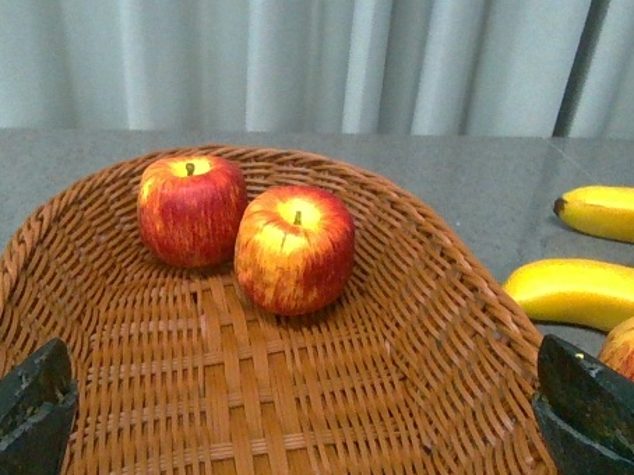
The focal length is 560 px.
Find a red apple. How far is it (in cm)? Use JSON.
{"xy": [295, 243], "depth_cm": 28.7}
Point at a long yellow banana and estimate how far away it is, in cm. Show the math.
Location: (617, 213)
Opposite edges: (618, 239), (624, 187)
Size in pixels = sqrt((624 - 618)**2 + (239 - 187)**2) = 52 px
Actual size ~ 4.0 cm
Depth = focal length * actual size / size in pixels = 560 * 4.0 / 52 = 43.1 cm
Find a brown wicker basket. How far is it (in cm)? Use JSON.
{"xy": [366, 425], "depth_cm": 26.0}
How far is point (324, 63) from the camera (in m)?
0.620
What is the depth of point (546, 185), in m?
0.518
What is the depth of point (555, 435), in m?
0.090
